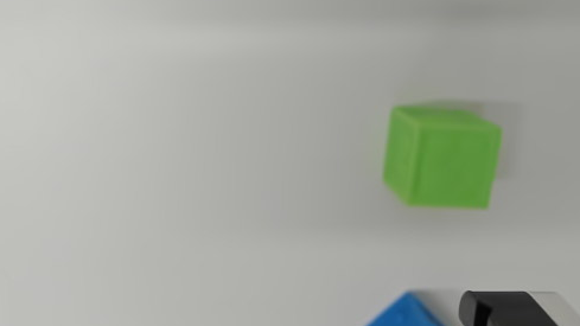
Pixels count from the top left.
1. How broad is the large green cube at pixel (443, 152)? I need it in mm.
70
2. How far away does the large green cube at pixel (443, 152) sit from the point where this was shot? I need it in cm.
38.7
